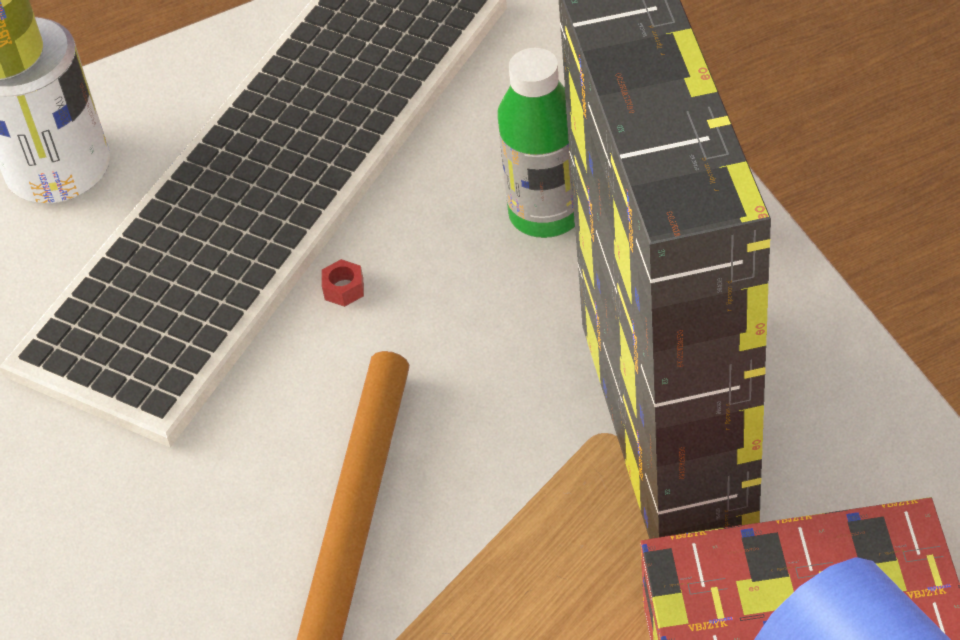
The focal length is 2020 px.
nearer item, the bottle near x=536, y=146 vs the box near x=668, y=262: The box.
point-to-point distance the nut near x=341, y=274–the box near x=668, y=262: 1.3 ft.
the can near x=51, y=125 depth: 4.3 ft.
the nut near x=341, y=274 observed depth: 4.3 ft.
